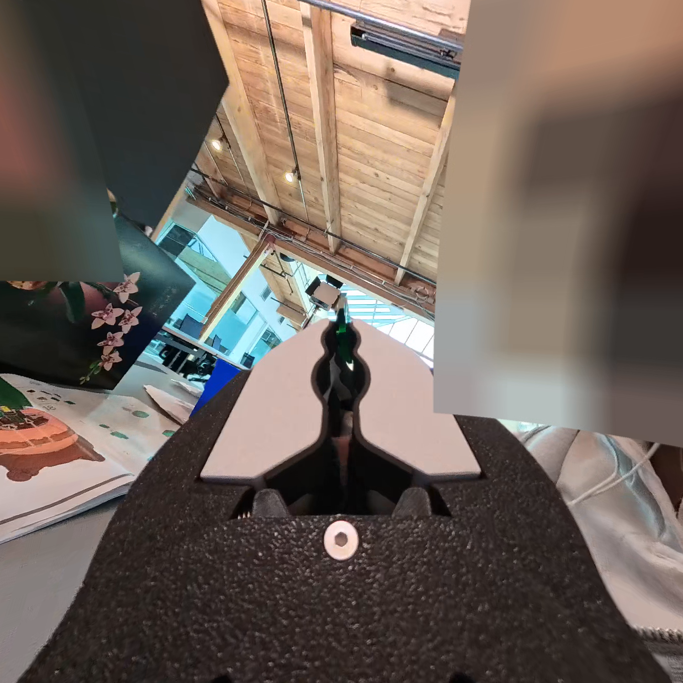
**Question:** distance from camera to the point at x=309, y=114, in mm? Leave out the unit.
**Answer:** 3141

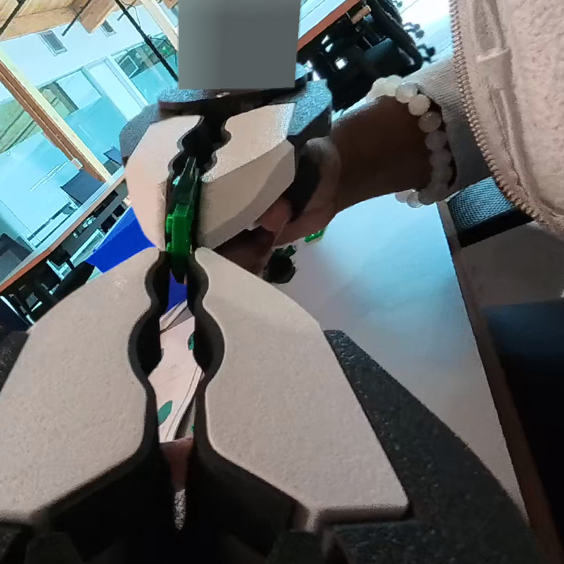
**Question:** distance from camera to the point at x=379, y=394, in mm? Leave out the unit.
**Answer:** 86

